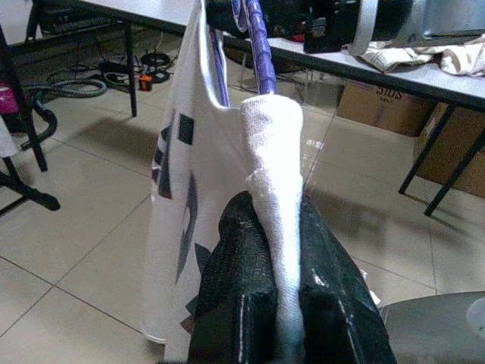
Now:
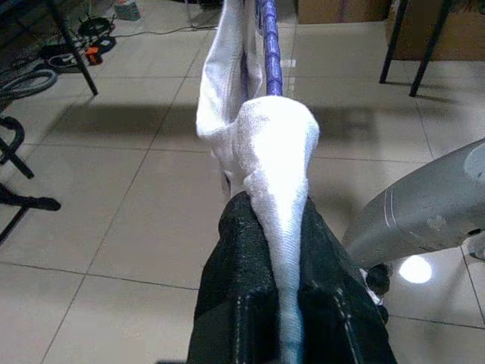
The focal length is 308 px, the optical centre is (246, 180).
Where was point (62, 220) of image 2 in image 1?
[55, 222]
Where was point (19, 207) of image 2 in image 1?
[20, 195]
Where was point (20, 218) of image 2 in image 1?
[16, 207]
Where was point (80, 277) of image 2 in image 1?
[47, 287]
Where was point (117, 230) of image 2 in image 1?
[103, 250]
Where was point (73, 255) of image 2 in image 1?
[50, 262]
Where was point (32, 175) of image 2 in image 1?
[45, 169]
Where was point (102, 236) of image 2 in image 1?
[86, 252]
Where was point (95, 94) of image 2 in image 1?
[133, 115]
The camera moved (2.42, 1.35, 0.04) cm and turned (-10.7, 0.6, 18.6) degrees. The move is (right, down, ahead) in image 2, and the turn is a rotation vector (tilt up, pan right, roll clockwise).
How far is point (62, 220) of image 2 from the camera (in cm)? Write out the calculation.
Same point in image 1: (55, 222)
Lens distortion: small
Without the rotation = (55, 222) rotated by (10.7, -0.6, -18.6) degrees = (69, 223)
Shift in x = 69 - 62 = 7 px, too small to triangulate
Depth ≈ 105.1 cm
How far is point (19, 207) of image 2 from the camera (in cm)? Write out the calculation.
Same point in image 1: (20, 195)
Lens distortion: small
Without the rotation = (20, 195) rotated by (10.7, -0.6, -18.6) degrees = (26, 210)
Shift in x = 26 - 19 = 7 px, too small to triangulate
Depth ≈ 110.2 cm
